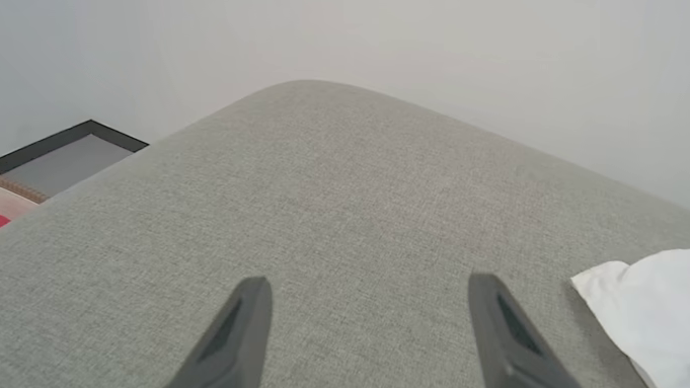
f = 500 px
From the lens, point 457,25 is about 62 centimetres away.
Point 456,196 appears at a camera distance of 35 centimetres.
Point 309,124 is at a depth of 42 centimetres.
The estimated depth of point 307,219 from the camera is 31 centimetres.
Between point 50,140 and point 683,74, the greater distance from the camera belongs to point 50,140.
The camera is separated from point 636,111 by 59 centimetres.
